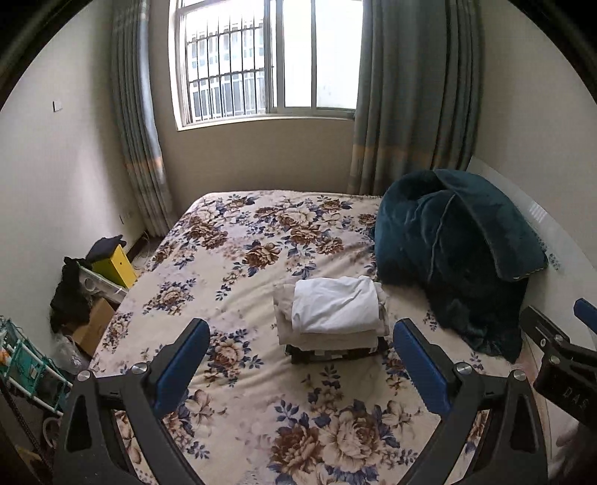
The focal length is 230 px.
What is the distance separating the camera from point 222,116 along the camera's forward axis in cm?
166.6

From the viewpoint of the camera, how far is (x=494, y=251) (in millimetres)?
579

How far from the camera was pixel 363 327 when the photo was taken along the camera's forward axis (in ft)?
1.730

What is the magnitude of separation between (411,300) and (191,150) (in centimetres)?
192.3

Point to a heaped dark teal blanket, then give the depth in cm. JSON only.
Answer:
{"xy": [455, 246], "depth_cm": 70.4}

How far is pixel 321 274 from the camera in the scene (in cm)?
89.6

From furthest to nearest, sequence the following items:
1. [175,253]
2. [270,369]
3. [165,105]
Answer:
1. [165,105]
2. [175,253]
3. [270,369]

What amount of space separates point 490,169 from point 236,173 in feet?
6.154

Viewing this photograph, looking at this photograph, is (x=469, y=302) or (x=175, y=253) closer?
(x=469, y=302)

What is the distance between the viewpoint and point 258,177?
1.785 m

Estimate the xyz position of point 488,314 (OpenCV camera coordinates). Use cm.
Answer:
(70.4, 25.4, 61.4)

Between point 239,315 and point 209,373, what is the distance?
0.236 meters

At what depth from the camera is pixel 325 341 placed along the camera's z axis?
1.746 feet

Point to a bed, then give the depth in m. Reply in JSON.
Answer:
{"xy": [231, 239], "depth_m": 1.067}

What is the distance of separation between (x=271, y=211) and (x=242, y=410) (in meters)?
1.001

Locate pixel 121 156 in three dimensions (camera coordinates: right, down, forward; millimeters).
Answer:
(-1597, -807, 1422)

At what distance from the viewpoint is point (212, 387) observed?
1.758ft

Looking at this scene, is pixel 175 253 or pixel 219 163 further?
pixel 219 163

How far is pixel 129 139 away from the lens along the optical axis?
135.3 centimetres
